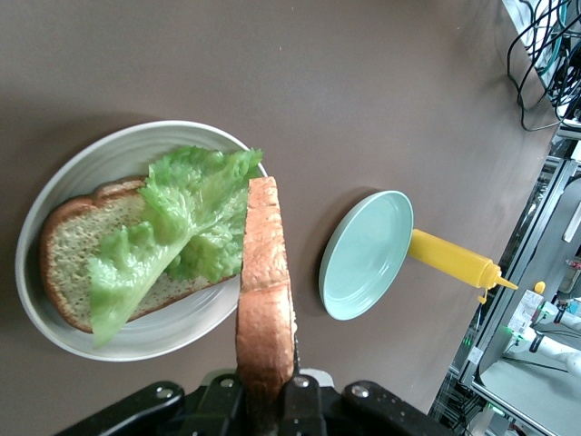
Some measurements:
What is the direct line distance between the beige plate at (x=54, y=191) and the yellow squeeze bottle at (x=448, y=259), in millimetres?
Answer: 527
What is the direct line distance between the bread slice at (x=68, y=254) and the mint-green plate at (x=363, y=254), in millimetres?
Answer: 388
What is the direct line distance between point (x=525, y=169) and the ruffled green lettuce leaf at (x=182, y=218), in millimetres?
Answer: 1047
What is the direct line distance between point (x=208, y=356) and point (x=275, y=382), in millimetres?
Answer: 302
